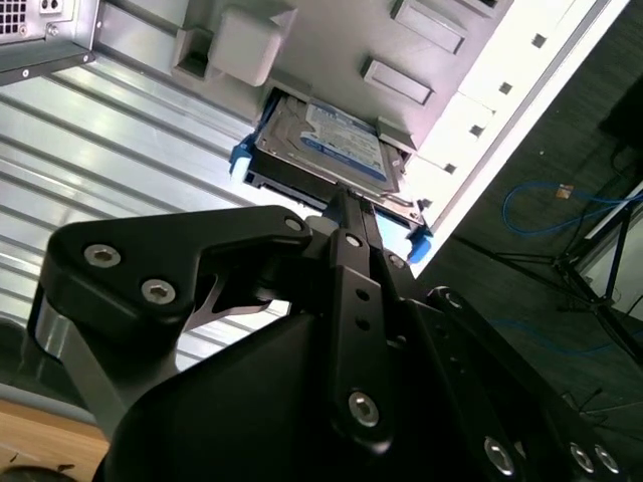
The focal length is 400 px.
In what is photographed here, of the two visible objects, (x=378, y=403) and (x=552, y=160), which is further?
(x=552, y=160)

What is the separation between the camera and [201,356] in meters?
0.51

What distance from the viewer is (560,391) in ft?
5.72

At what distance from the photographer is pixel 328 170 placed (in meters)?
0.21

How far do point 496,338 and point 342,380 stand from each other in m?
0.06

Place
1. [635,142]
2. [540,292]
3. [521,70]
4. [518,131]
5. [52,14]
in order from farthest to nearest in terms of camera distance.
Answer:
[540,292], [635,142], [518,131], [521,70], [52,14]

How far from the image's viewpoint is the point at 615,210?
1016mm

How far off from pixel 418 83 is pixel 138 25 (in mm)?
227

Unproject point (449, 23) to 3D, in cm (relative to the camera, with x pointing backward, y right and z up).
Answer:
(-28.8, 9.4, 15.7)

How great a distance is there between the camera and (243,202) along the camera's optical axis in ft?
1.29

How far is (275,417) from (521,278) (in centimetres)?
154.0

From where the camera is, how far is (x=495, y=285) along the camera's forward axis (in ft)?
4.72

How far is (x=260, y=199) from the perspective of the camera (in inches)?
15.36

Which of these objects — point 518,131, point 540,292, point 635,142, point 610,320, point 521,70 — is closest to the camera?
point 521,70

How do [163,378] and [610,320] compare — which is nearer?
[163,378]

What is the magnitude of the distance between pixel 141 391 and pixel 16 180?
16.86 inches

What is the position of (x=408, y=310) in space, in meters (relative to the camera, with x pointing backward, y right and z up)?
(-0.100, 0.022, -0.018)

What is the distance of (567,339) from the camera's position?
1.57m

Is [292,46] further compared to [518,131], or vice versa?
[518,131]

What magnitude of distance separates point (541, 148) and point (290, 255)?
128.4 centimetres

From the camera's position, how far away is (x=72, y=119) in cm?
35.4

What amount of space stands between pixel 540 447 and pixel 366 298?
4.8 centimetres

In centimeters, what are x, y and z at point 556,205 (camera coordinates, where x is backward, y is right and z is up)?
(-127.2, 75.9, 10.8)
